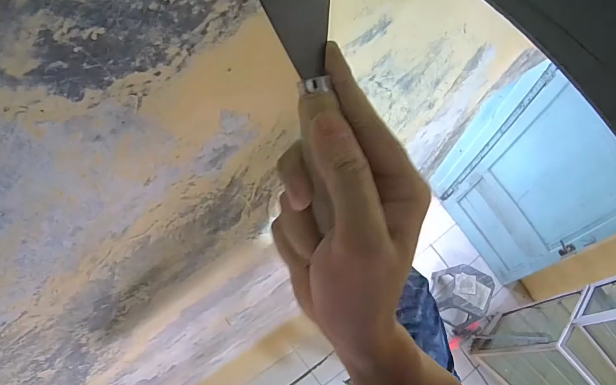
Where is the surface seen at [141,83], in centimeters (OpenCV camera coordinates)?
(-10.7, -7.4, 23.5)

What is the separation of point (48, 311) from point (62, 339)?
10.7 centimetres

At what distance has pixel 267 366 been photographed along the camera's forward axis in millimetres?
2180

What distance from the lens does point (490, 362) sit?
2.308m

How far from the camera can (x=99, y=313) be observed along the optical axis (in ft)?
1.509

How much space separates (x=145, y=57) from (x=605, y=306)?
196.1 centimetres

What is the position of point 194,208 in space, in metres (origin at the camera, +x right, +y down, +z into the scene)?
(-0.126, 0.016, 0.427)

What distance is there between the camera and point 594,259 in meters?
1.826

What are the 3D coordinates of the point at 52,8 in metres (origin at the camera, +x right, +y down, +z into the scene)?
(-0.120, -0.095, 0.147)

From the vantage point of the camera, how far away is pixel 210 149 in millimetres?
355

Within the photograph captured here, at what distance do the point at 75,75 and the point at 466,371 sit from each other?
2962 millimetres

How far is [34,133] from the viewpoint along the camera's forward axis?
196mm

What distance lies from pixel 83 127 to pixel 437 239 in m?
2.810

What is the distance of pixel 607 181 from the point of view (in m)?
1.514

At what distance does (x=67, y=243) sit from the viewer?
30.0 centimetres

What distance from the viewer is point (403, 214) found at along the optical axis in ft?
0.631

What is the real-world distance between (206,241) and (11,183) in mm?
334
